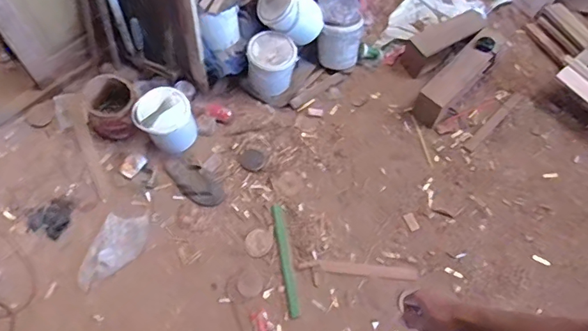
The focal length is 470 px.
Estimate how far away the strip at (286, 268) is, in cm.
159.2
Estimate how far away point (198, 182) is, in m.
1.725
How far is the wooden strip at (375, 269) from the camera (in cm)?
158.9
